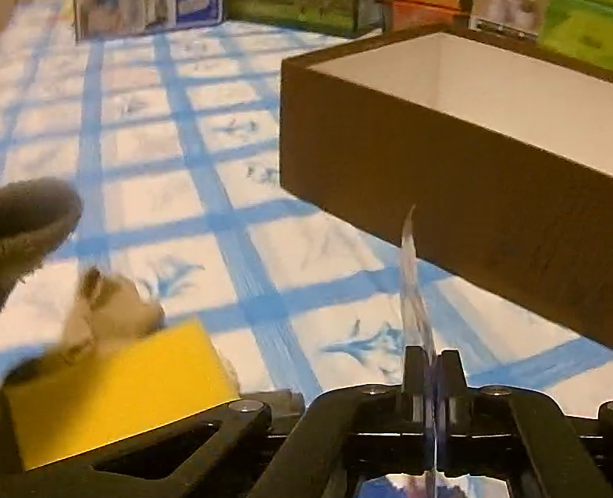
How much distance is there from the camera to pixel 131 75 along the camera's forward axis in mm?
781

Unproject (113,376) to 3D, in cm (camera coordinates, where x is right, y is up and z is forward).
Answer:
(-9.4, -6.1, 26.7)

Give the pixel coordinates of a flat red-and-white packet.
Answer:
(411,275)

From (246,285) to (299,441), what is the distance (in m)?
0.333

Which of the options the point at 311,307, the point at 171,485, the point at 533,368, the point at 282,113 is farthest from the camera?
the point at 282,113

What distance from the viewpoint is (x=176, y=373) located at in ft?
0.873

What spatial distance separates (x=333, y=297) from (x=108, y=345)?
15.8 cm

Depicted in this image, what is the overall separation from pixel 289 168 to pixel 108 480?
0.444 meters

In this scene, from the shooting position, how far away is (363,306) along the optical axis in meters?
0.394

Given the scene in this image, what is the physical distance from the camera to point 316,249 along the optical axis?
449 mm

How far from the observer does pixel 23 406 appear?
255 mm

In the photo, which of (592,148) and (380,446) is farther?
(592,148)

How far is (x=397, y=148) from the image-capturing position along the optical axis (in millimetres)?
408

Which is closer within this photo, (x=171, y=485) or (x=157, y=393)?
(x=171, y=485)

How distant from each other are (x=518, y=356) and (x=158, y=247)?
0.278 meters

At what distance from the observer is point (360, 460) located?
9.2 cm

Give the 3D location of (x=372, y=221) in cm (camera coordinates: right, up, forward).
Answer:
(5.1, 2.2, 45.8)

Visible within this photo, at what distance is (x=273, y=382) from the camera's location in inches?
13.35
